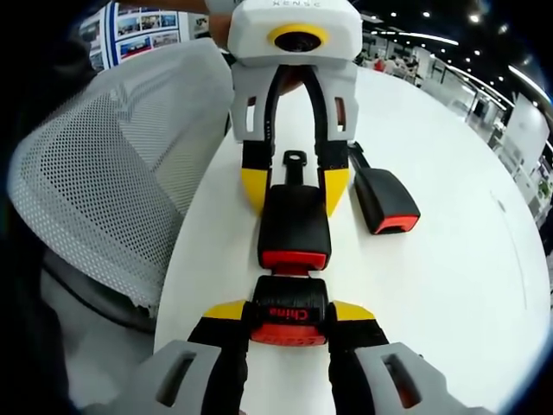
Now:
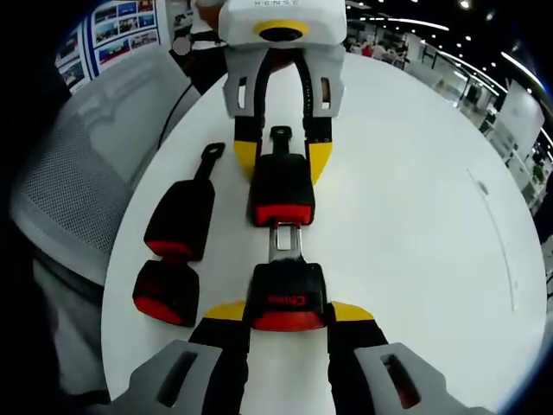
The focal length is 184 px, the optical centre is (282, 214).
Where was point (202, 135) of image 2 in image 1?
hidden
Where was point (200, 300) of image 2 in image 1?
hidden
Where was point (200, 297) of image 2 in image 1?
hidden
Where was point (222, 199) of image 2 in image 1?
hidden
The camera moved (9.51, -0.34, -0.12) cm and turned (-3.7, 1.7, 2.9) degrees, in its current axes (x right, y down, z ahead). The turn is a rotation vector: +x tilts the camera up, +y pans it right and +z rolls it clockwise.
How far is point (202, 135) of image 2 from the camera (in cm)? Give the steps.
In image 1: hidden, so can't triangulate
Depth by eye ≈ 24.7 cm
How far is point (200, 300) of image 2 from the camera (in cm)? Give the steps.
In image 1: hidden, so can't triangulate
Depth by eye ≈ 12.8 cm
